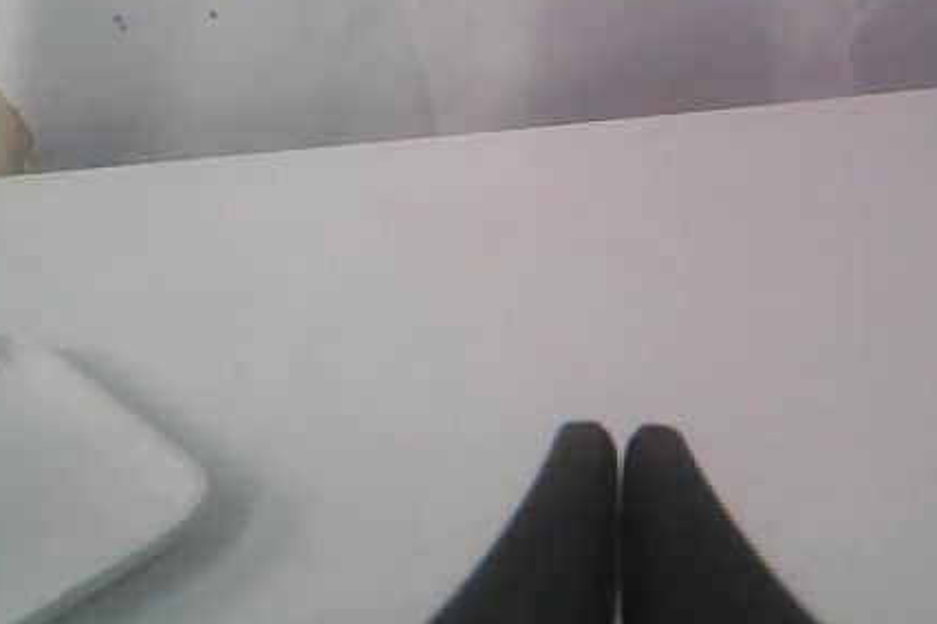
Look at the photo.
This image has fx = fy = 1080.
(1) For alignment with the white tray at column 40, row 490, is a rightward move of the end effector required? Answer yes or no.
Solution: No
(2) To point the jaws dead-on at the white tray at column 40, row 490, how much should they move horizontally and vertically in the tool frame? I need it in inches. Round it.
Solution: Left: 9 in; down: 7 in
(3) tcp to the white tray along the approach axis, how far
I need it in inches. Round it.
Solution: Around 12 in
